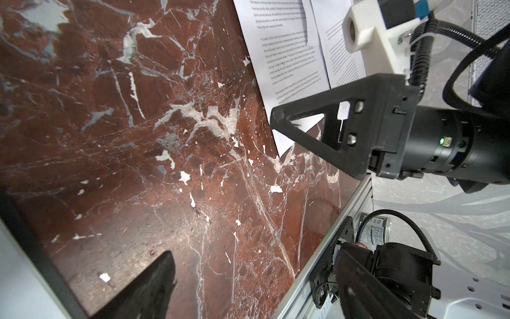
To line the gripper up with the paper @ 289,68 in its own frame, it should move 5.7 cm to the right and 8.1 cm up.
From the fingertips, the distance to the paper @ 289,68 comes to 25.6 cm.
